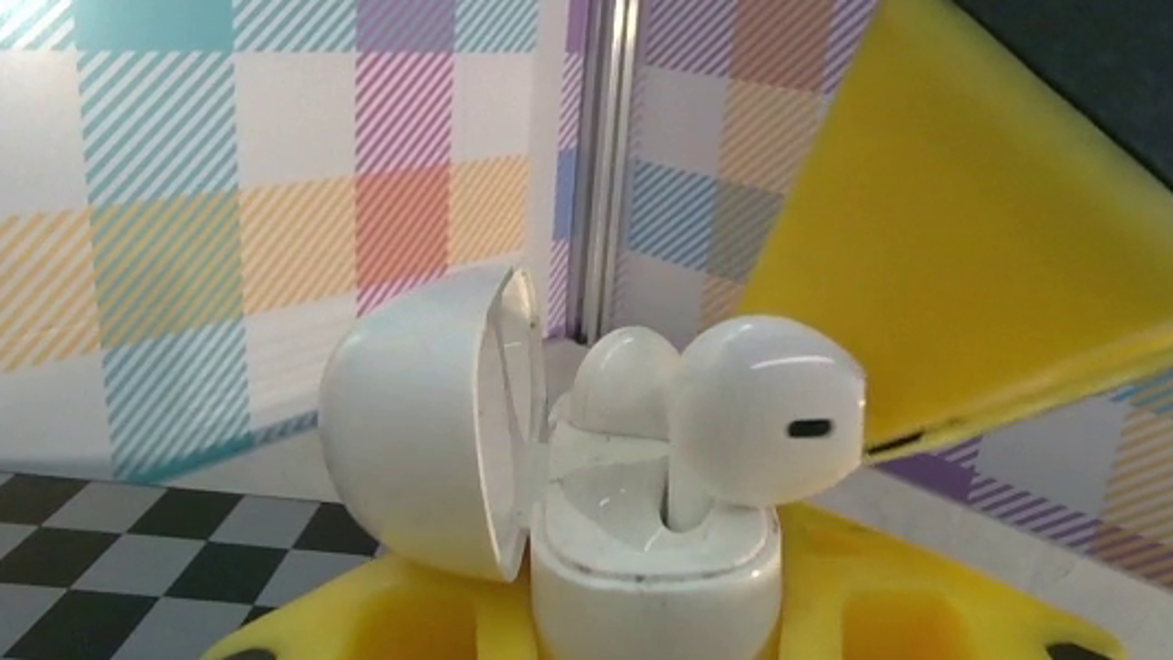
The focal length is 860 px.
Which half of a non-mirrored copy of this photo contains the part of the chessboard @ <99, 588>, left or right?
left

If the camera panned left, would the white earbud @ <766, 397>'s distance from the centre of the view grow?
yes

